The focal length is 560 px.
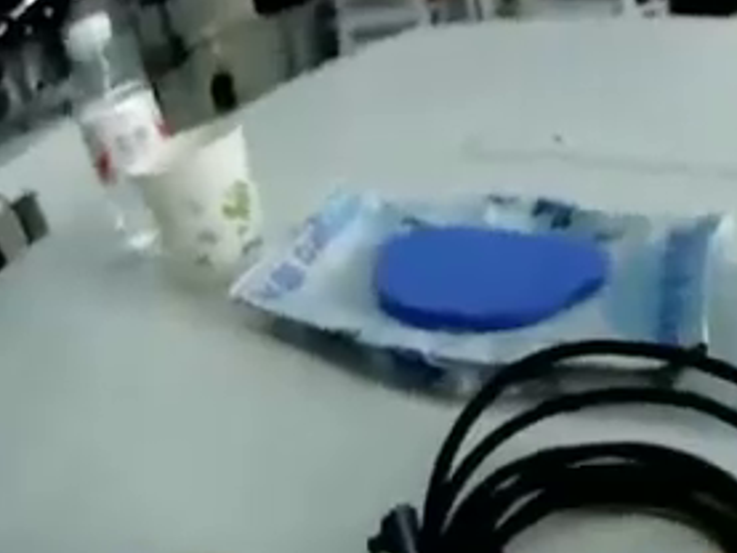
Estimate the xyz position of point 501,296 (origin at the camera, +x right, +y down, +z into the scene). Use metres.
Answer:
(0.052, 0.008, 0.216)

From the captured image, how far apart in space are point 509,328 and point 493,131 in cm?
24.8

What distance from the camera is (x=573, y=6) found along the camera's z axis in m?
1.847

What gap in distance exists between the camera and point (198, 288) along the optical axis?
1.071ft

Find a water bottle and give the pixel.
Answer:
(118,126)

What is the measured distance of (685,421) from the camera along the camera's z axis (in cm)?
15.3

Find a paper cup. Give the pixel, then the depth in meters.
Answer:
(206,198), 0.287 meters

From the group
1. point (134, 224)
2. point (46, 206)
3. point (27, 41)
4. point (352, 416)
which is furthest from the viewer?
point (27, 41)

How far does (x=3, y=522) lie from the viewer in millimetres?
204

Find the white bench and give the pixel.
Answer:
[81,471]

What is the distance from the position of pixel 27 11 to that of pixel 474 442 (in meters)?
5.403

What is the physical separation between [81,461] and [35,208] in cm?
179.0

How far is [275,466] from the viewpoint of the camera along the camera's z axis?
0.627 ft

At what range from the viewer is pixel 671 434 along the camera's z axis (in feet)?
0.496

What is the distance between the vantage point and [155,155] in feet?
1.101

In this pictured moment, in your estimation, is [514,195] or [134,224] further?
[134,224]

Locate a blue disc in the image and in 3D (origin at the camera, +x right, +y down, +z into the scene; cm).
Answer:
(477,272), at (4.6, -0.2, 23.5)

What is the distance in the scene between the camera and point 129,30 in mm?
4286

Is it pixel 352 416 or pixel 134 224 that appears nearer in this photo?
pixel 352 416

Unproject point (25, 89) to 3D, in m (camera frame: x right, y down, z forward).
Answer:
(-3.008, -1.646, 4.034)

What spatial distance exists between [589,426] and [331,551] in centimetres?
9.0
